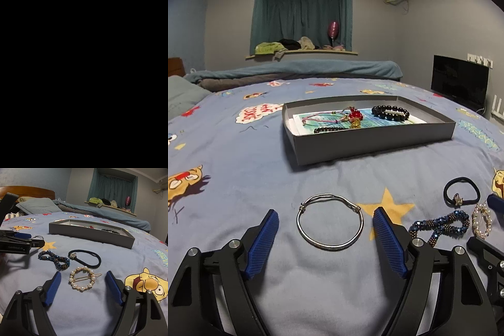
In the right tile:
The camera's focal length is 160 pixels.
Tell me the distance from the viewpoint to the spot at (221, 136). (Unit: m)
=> 0.244 m.
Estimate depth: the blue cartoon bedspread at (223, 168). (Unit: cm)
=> 16.8 cm.
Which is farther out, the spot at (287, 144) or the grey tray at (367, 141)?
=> The spot at (287, 144).
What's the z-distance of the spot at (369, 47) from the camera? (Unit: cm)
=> 192.7 cm.
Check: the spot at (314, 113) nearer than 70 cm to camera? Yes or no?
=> Yes.
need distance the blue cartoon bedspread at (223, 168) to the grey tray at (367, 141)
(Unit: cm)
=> 18.5 cm.
